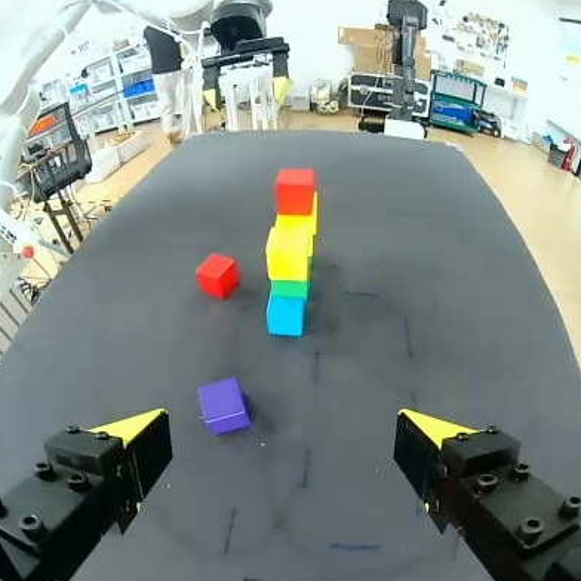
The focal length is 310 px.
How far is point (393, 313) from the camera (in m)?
0.293
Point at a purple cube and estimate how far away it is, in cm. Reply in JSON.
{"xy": [220, 397], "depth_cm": 21.3}
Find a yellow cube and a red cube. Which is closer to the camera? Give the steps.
Yellow cube: at (289, 245), depth ~ 22.7 cm
Red cube: at (217, 274), depth ~ 29.9 cm
Compare the depths: 22.7 < 29.9
Closer to the camera: yellow cube
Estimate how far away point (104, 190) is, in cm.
231.7
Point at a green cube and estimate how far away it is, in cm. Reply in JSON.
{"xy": [295, 289], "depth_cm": 26.1}
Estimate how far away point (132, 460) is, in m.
0.073
